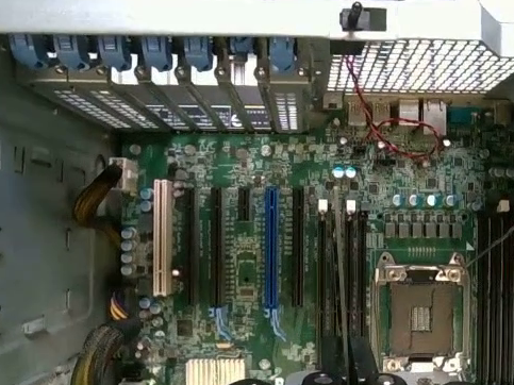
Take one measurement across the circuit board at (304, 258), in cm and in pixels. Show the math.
True size ≈ 27.5 cm
Opposite edges: (125, 277), (476, 240)
Size in pixels = √((476 - 125)² + (277 - 240)²) = 353 px
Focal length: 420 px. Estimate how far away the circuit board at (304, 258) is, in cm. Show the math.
Depth = focal length · true size / size in pixels = 420 · 27.5 / 353 = 32.7 cm
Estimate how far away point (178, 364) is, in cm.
32.3
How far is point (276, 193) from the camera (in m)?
0.321
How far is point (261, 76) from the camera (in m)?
0.215
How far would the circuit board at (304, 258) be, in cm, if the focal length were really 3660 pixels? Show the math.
Depth = focal length · true size / size in pixels = 3660 · 27.5 / 353 = 285.1 cm
